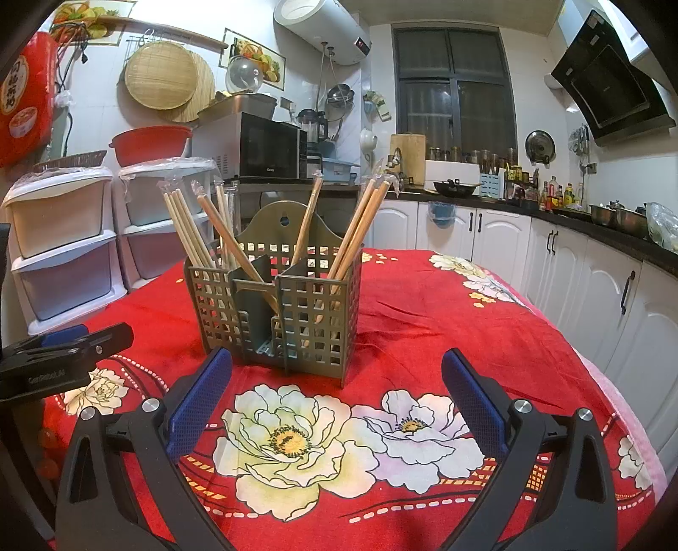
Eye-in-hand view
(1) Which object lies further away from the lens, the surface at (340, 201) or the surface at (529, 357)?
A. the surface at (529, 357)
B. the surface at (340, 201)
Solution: B. the surface at (340, 201)
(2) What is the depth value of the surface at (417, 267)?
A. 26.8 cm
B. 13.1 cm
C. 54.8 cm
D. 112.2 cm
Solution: C. 54.8 cm
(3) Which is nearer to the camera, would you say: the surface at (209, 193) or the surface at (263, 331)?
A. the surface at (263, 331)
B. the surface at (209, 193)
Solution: A. the surface at (263, 331)
